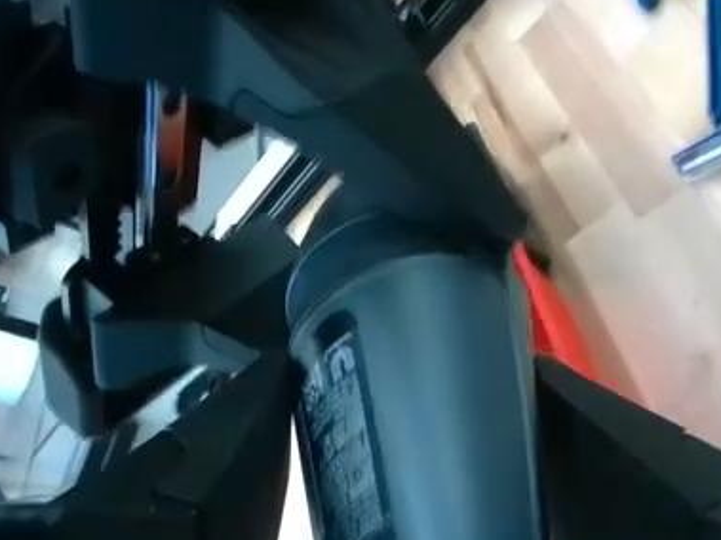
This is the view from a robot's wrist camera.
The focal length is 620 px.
### The spot at column 272, row 491 is it farther from camera than the spot at column 590, row 253?
No.

### Say the depth of the spot at column 362, row 514.
Approximately 8.3 cm.

### Which is closer to where the photo was taken from, the spot at column 632, row 204 or the spot at column 541, row 48?
The spot at column 632, row 204.

### If I'm looking through this camera, how far away is the spot at column 543, row 504?
Approximately 8.4 cm.

